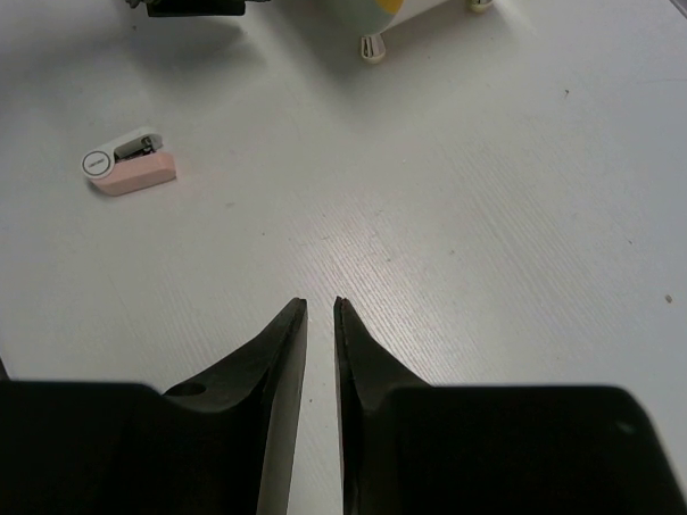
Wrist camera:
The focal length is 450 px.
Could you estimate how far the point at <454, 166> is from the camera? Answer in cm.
39 centimeters
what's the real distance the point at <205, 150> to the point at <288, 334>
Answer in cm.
31 centimeters
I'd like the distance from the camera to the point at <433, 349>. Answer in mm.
347 millimeters
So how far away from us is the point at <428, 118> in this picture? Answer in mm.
404 millimeters
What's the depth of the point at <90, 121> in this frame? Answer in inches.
15 inches
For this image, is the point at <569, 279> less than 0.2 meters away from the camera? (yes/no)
no
